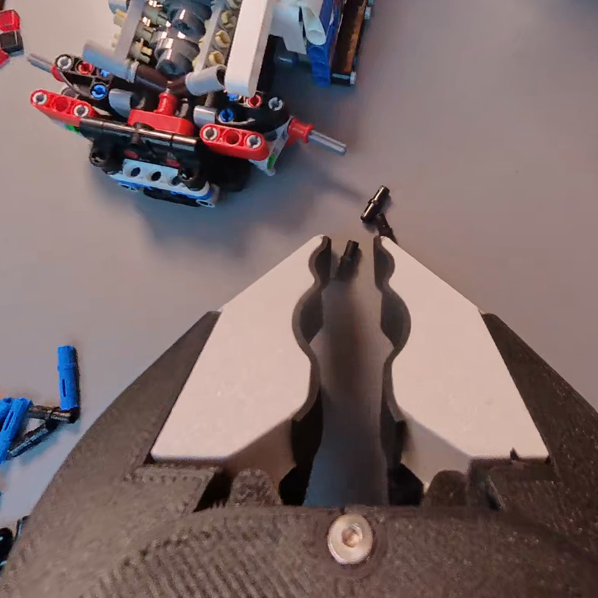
Looking at this photo, what's the depth of the part-built lego race car at <193, 16>? Report lengths in centimetres. Say it as you would aloud.
Fourteen centimetres
The small black pin at <349, 256> nearer to the lens than pixel <287, 469>? True or false?
False
whats closer to the camera pixel <594, 162> or pixel <137, 390>
Pixel <137, 390>
Is pixel <521, 141> at less than 7.1 centimetres from the camera? True or false?
False
For my depth test, please say which of pixel <291, 486> and pixel <472, 385> is the farther object.
Pixel <291, 486>
What's the depth to pixel <505, 80>? Report lengths in centimetres. Say it as you would aloud.
Fifteen centimetres
Distance of the part-built lego race car at <193, 16> relative to the small black pin at <349, 256>? Report lengths in centimetres. Say it as you would aloud.
Ten centimetres
